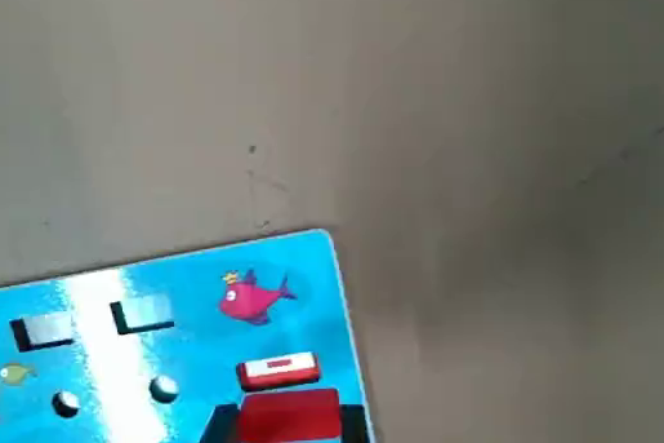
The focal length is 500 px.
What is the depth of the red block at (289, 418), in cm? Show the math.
True size ≈ 1.5 cm
Opposite edges: (287, 391), (291, 440)
Apparent size = sqrt((291 - 287)^2 + (440 - 391)^2) = 49 px
Distance = focal length * true size / apparent size = 500 * 1.5 / 49 = 15.3 cm
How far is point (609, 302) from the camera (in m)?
0.188
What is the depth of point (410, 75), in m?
0.178
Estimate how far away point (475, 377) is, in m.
0.198
